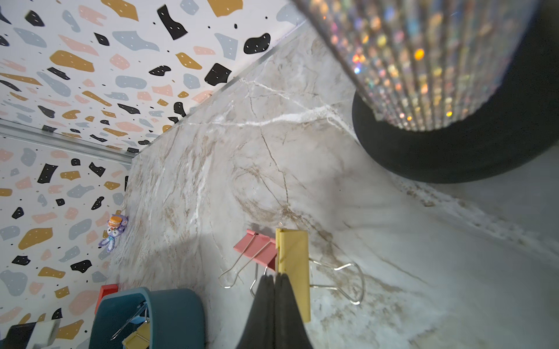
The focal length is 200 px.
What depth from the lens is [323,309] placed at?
153 mm

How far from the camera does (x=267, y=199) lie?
0.711 ft

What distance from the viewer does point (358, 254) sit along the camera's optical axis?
14.5 centimetres

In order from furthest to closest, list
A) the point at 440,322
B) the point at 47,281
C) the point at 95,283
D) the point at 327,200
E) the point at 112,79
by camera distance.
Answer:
the point at 95,283 > the point at 47,281 > the point at 112,79 > the point at 327,200 > the point at 440,322

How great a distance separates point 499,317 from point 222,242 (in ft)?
0.778

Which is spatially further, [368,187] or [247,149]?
[247,149]

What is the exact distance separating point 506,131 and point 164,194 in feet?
1.553

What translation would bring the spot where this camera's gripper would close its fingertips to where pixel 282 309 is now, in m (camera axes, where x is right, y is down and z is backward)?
(0.002, -0.005, 0.024)

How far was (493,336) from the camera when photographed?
0.097 m

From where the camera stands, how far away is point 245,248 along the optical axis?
0.196 m

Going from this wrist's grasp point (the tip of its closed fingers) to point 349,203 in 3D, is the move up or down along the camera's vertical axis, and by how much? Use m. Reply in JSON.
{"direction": "up", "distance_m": 0.028}

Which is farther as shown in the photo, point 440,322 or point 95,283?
point 95,283

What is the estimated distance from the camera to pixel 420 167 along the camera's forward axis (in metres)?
0.119

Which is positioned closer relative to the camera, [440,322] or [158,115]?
[440,322]

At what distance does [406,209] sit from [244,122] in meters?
0.217

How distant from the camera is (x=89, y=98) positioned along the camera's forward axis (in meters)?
0.424

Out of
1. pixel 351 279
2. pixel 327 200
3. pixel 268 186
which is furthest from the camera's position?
pixel 268 186

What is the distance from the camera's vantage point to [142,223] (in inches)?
18.04

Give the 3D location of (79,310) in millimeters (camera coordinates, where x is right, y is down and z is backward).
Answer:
(-556, 364, -554)

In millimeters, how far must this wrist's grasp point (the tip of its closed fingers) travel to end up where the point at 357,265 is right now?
78

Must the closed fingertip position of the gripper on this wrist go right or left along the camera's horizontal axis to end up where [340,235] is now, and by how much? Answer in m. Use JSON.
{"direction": "right", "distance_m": 0.051}

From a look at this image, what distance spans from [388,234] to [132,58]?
0.436 metres

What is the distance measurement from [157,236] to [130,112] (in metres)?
0.290

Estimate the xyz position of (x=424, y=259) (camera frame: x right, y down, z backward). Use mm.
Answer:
(92, 50, -120)

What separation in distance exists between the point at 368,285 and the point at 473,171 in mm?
91

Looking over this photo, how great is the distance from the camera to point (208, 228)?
278 millimetres

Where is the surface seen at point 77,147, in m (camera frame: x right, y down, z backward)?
(-0.599, -0.072, -0.590)
